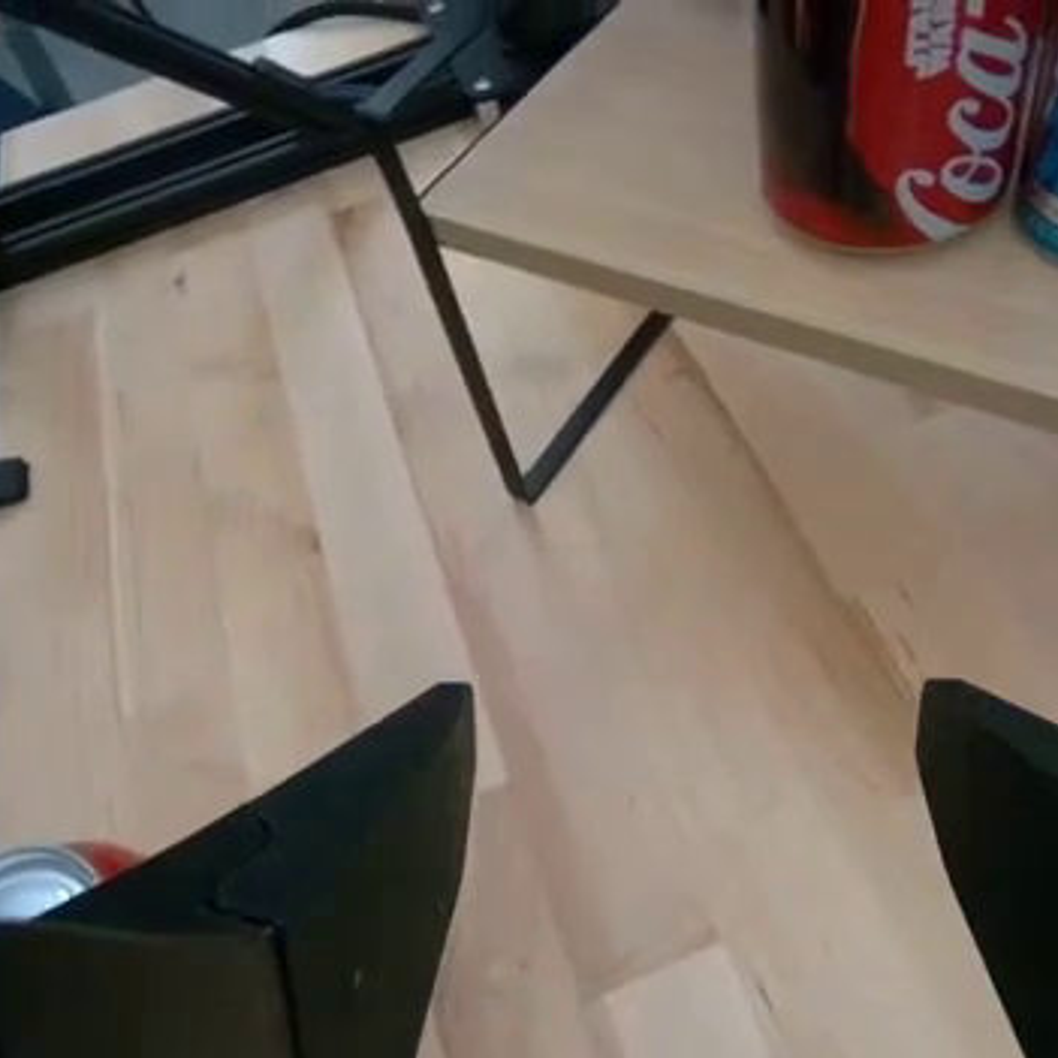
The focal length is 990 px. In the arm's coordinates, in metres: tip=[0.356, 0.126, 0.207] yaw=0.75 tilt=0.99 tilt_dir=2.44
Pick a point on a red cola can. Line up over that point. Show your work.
Red cola can: pixel (896, 76)
Where the gripper would land: (795, 1044)
Error right in the picture ≈ 0.047 m
Error up in the picture ≈ 0.162 m
Picture right, in the arm's axes = (cos(yaw), sin(yaw)) = (cos(0.75), sin(0.75)) = (0.732, 0.682)
Picture up, in the arm's axes = (-sin(yaw), cos(yaw)) = (-0.682, 0.732)
Move = error right * picture right + error up * picture up = 0.047 * (0.732, 0.682) + 0.162 * (-0.682, 0.732) = (-0.076, 0.151) m
Target = tip + move = (0.356, 0.126) + (-0.076, 0.151) = (0.280, 0.277) m
Distance to move = sqrt((-0.076)^2 + 0.151^2) = 0.169 m
Lined up already (within 0.02 m)? 0.169 >= 0.02, so no
